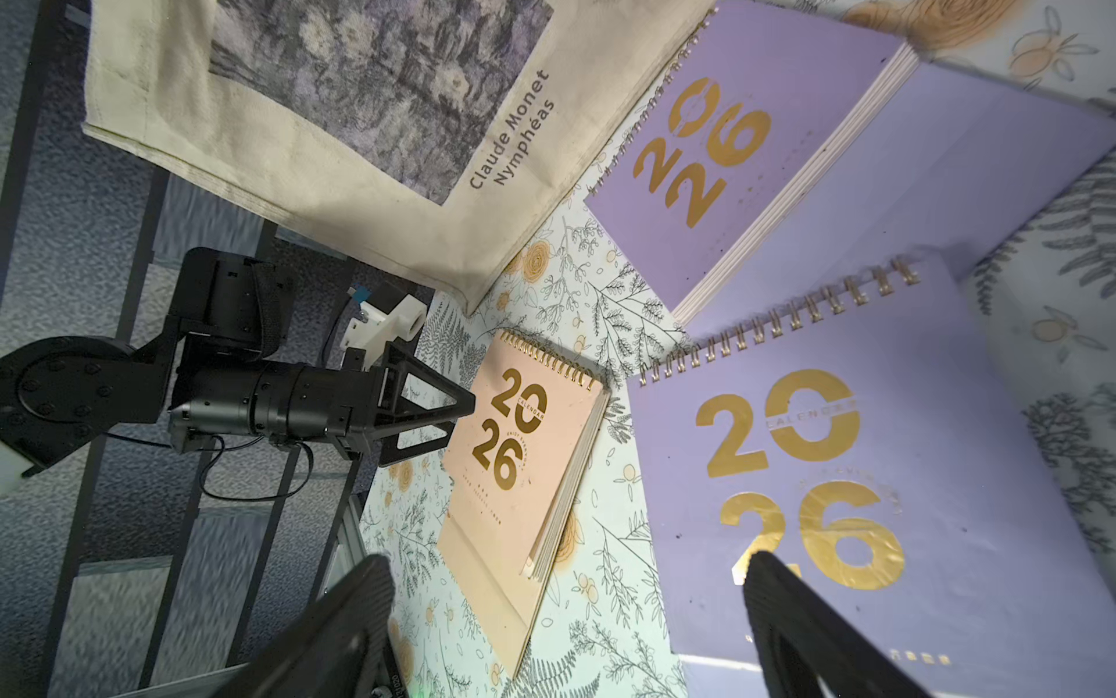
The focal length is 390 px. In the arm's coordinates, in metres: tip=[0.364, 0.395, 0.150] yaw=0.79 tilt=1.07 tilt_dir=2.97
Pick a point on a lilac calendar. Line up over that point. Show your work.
Lilac calendar: at (839, 447)
Going straight down, the gripper lands at: (773, 542)
Error right in the image ~ 0.034 m
Error up in the image ~ 0.038 m
Image right, in the arm's axes = (cos(yaw), sin(yaw)) = (cos(0.79), sin(0.79)) = (0.704, 0.710)
Image up, in the arm's axes = (-sin(yaw), cos(yaw)) = (-0.710, 0.704)
Move = error right * image right + error up * image up = 0.034 * (0.704, 0.710) + 0.038 * (-0.710, 0.704) = (-0.003, 0.051) m
Target = tip + move = (0.364, 0.395) + (-0.003, 0.051) = (0.361, 0.446) m
Length of the move = sqrt((-0.003)**2 + 0.051**2) = 0.051 m
Lined up already (within 0.02 m)? 0.051 >= 0.02, so no
